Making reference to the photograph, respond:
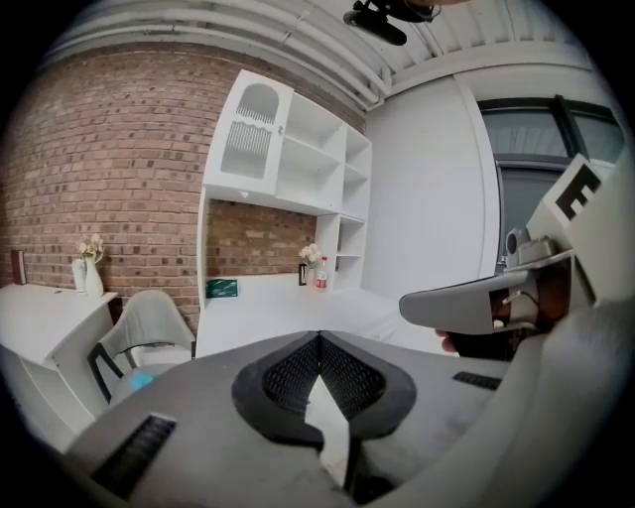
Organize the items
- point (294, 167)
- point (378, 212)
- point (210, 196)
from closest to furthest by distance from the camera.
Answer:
point (210, 196) → point (294, 167) → point (378, 212)

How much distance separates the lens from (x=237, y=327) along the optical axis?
472 millimetres

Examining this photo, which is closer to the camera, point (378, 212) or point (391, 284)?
point (391, 284)

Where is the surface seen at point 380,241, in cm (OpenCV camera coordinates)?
(57.2, -10.0, 134.7)

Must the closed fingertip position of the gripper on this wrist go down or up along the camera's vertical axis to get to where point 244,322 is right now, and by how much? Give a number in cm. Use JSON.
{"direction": "down", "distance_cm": 21.8}

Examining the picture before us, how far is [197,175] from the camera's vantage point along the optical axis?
0.677 meters

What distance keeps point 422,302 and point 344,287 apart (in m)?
1.064

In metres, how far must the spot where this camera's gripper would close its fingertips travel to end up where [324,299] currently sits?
0.784

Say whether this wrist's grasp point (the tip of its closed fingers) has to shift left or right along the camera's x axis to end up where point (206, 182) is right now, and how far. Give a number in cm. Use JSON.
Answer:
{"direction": "left", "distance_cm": 44.6}

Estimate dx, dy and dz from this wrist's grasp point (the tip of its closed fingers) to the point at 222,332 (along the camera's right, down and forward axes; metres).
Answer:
(-0.337, 0.222, 0.314)

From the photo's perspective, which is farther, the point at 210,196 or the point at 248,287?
the point at 248,287

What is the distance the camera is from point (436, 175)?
0.928 metres

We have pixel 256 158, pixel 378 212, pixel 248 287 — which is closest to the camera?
pixel 256 158

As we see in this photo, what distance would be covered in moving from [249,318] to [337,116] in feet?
5.983

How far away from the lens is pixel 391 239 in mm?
1257

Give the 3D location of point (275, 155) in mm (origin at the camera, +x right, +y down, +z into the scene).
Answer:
(-205, -453, 615)

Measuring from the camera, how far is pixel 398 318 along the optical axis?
826 mm

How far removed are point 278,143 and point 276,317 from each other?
2.613 ft

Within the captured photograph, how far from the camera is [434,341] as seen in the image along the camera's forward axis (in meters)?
0.833

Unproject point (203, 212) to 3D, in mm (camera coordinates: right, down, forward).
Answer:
(-491, -168, 537)

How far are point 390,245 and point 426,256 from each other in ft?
1.065

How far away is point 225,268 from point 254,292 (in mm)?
242

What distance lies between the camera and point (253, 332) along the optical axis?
1.515ft

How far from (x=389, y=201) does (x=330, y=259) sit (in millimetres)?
825

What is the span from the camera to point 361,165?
43.23 inches

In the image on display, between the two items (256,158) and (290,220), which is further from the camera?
(290,220)

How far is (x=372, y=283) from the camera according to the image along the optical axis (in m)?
1.397
